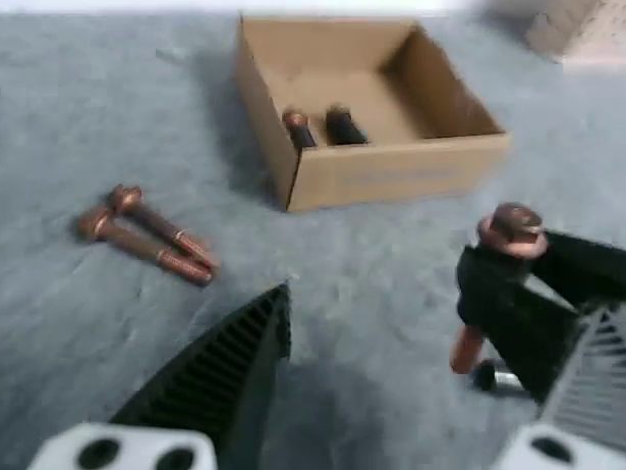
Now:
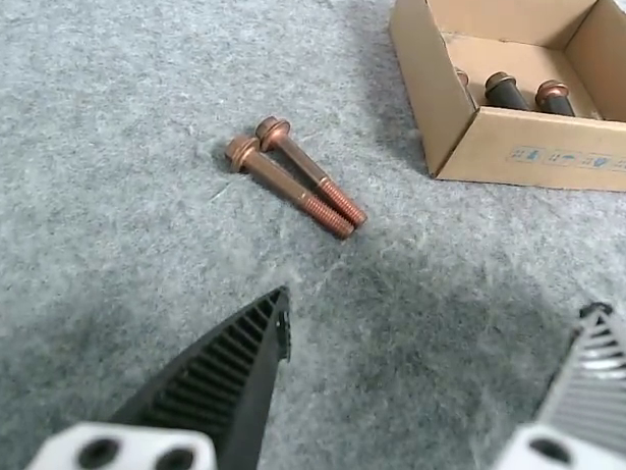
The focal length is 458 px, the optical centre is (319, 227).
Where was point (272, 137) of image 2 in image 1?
[123, 204]
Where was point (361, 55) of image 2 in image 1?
[211, 106]
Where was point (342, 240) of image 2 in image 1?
[203, 287]
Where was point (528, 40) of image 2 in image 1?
[364, 68]
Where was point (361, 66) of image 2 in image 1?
[212, 117]
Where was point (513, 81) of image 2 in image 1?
[346, 113]
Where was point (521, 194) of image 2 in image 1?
[366, 211]
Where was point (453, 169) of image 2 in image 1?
[300, 202]
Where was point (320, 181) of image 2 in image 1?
[175, 237]
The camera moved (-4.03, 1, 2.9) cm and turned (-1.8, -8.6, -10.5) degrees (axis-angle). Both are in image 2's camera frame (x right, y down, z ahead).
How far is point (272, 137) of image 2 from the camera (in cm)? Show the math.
In image 1: (123, 204)
Lens distortion: small
Corrected for the turn = (123, 204) rotated by (1.8, 8.6, 10.5) degrees = (207, 163)
Parallax in x = 207 − 272 = -65 px
Pixels from centre = 207 − 319 = -112 px
Depth = (focal length × move right − pixels from centre × move ahead) ÷ parallax = (458 × (-4.03) − (-112) × 2.9) ÷ (-65) = (-1845.74 − (-324.8)) ÷ (-65) = -1520.94 ÷ (-65) = 23.4 cm
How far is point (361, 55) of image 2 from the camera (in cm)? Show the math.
In image 1: (211, 106)
Lens distortion: small
Corrected for the turn = (211, 106) rotated by (1.8, 8.6, 10.5) degrees = (305, 82)
Parallax in x = 305 − 361 = -56 px
Pixels from centre = 305 − 319 = -14 px
Depth = (focal length × move right − pixels from centre × move ahead) ÷ parallax = (458 × (-4.03) − (-14) × 2.9) ÷ (-56) = (-1845.74 − (-40.6)) ÷ (-56) = -1805.14 ÷ (-56) = 32.2 cm
